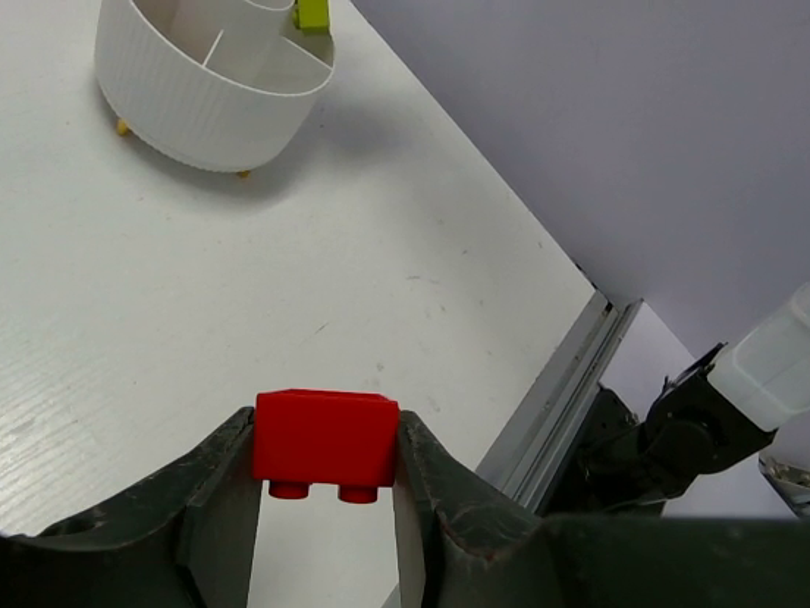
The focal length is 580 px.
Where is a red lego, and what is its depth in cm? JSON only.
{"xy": [327, 438], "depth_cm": 12.8}
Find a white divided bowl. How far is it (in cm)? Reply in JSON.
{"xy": [201, 103], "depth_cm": 34.7}
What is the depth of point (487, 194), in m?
0.615
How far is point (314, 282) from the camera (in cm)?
43.2
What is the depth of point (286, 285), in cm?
41.7
